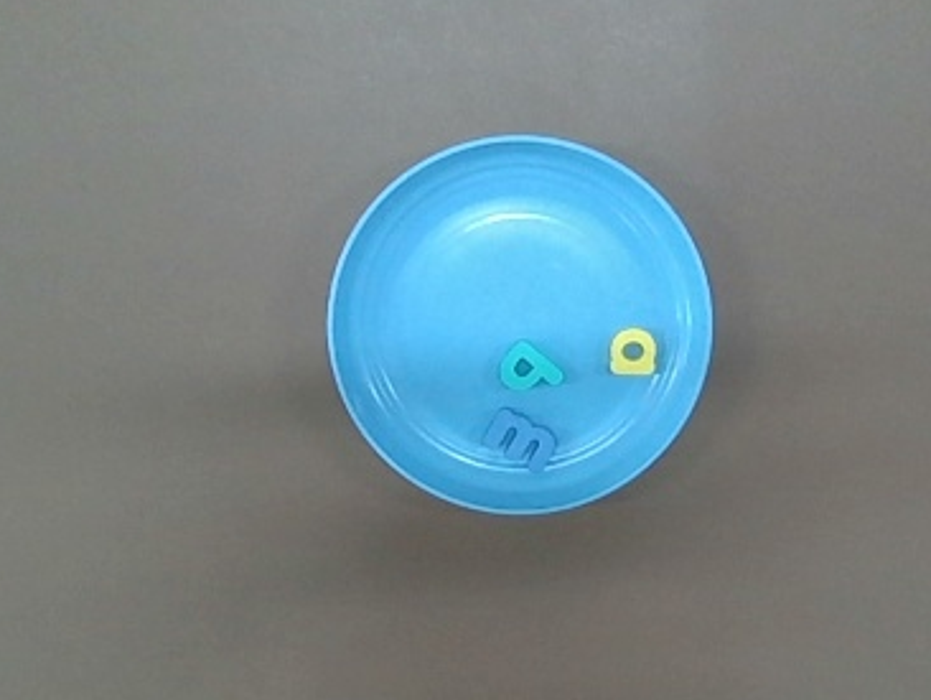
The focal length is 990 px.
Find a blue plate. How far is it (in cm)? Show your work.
Pixel: (520, 288)
Edge pixels: (329, 324), (710, 324)
Apparent span = 710 − 329 = 381 px
Actual span ≈ 19.8 cm
Distance = focal length × actual span ÷ apparent span = 990 × 19.8 ÷ 381 = 51.4 cm
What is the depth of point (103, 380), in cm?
53.3
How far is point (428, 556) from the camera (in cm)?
55.8
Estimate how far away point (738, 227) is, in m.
0.53
